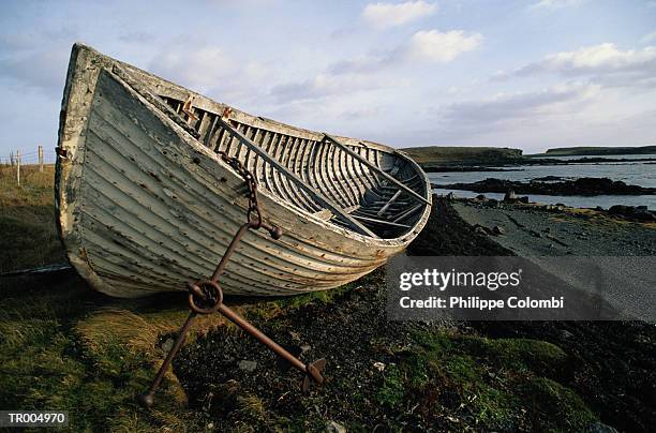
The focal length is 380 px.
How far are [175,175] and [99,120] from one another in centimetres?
80

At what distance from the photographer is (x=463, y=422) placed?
3631 mm

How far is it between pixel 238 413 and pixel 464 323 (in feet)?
12.9

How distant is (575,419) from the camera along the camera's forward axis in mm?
3783

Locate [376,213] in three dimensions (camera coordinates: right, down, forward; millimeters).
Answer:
(1191, -65, 9367)

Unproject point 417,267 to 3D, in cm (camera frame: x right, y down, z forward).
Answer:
(203, 116, 871)

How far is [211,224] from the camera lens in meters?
3.71

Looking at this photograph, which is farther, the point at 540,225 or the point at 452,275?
the point at 540,225

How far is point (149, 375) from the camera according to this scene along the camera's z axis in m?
3.84

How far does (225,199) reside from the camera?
354 cm

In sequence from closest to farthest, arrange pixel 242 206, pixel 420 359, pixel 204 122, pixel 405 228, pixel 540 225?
pixel 242 206
pixel 420 359
pixel 204 122
pixel 405 228
pixel 540 225

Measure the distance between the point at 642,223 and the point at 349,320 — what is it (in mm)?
16442

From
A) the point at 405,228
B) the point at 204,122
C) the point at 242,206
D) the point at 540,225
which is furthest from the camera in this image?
the point at 540,225

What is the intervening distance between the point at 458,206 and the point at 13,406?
2019cm

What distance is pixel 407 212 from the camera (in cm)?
889

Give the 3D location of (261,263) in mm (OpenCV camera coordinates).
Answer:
(-737, 513, 4219)

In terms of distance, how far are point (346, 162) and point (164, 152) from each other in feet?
27.3

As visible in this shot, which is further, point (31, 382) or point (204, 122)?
point (204, 122)

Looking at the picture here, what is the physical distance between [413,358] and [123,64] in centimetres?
448

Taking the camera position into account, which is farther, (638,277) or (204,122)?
(638,277)

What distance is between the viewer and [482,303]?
6.82 m

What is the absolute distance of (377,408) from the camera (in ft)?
12.3

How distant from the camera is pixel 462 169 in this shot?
7075cm
